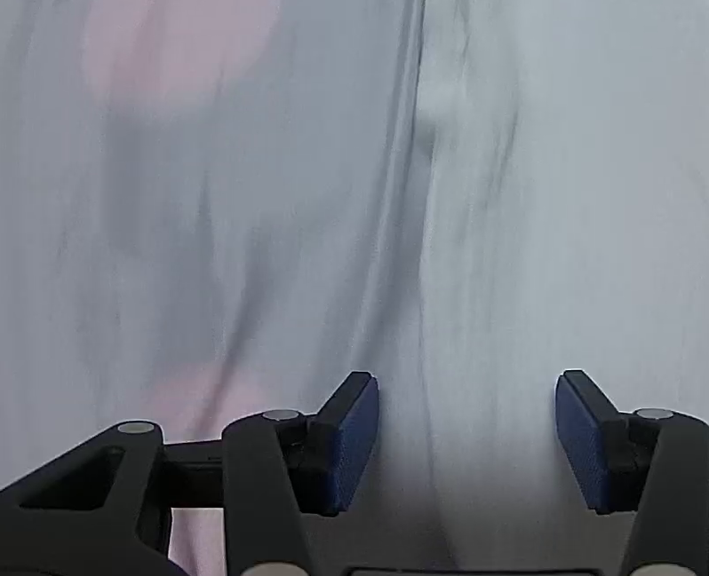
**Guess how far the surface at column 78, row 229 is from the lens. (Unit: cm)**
19.4 centimeters

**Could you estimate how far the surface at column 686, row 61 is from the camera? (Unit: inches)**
7.2 inches

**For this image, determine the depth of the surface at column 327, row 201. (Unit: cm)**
18.8 centimeters

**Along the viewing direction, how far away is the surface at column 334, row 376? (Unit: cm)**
18.1 centimeters

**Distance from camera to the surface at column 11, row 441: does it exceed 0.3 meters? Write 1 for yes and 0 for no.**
0

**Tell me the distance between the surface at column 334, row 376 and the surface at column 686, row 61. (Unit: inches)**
5.8 inches

